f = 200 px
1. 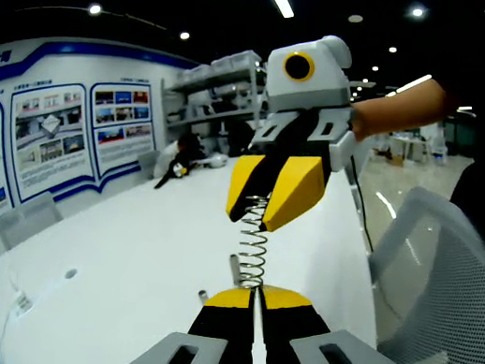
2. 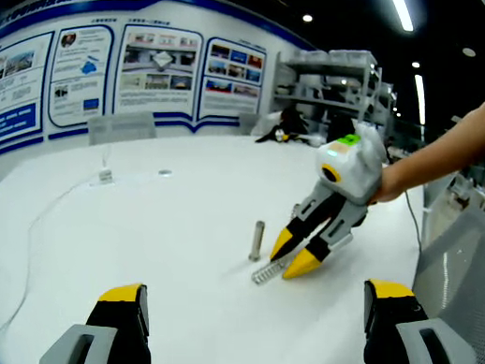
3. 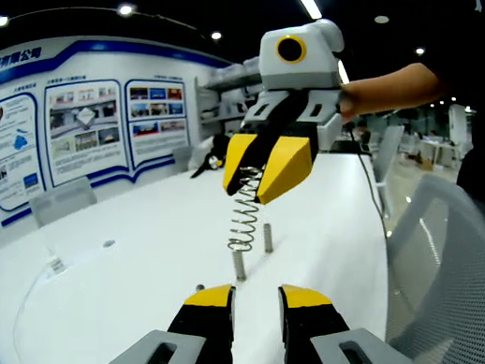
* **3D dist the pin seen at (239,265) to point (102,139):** 222 cm
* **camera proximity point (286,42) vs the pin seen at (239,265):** point (286,42)
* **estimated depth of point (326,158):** 134 cm
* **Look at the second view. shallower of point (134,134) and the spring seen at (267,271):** the spring seen at (267,271)
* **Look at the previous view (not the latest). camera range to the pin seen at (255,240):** 25 cm
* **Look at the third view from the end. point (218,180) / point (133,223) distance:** 54 cm
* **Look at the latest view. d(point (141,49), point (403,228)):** 298 cm
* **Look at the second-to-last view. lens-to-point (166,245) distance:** 26 cm
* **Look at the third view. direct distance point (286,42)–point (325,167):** 99 cm
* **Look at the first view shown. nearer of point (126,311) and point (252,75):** point (126,311)
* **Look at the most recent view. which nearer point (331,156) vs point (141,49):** point (331,156)
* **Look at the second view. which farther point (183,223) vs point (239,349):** point (183,223)
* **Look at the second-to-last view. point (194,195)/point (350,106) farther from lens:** point (350,106)
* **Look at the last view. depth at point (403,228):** 28 cm
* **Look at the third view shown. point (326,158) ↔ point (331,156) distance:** 12 cm
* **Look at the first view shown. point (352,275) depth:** 27 cm
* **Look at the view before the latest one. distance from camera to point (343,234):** 20 cm
